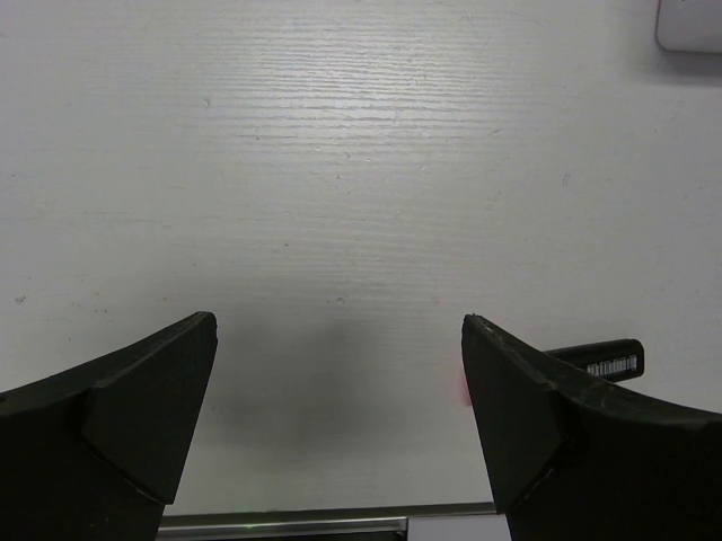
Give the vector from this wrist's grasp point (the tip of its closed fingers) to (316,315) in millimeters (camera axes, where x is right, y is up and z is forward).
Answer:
(-15, -6, 99)

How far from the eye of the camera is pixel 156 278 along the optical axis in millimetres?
238

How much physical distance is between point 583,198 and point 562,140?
0.04 metres

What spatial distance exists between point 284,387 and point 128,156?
0.491 ft

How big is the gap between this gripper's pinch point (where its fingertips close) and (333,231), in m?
0.10

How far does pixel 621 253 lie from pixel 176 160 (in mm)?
254

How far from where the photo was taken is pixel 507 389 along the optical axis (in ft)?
0.34

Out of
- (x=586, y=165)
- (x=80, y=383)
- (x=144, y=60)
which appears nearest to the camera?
(x=80, y=383)

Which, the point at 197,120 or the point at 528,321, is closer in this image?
the point at 197,120

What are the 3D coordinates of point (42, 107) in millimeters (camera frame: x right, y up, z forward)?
(-154, 83, 218)

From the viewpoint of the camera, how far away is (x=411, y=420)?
0.27 metres

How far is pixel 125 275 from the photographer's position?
0.24m

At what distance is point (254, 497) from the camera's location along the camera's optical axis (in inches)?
10.47

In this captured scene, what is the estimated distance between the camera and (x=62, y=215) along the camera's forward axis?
0.23 metres

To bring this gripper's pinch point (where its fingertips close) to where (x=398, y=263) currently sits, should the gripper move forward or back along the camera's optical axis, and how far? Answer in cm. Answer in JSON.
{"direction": "forward", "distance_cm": 9.8}

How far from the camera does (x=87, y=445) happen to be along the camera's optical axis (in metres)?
0.08

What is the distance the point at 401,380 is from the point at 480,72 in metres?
0.17

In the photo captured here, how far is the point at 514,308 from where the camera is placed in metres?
0.26

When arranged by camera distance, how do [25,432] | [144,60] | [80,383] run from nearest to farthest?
[25,432]
[80,383]
[144,60]

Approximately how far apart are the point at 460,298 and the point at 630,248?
105 millimetres

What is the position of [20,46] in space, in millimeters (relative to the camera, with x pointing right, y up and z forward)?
(-160, 110, 212)

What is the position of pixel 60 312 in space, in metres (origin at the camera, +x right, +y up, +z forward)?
(-0.158, -0.021, 0.237)

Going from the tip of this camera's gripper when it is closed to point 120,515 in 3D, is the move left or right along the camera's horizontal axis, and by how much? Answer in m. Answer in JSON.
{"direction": "left", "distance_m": 0.043}

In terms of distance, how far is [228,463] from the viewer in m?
0.26

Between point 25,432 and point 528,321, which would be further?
point 528,321

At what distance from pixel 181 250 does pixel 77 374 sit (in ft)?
0.50
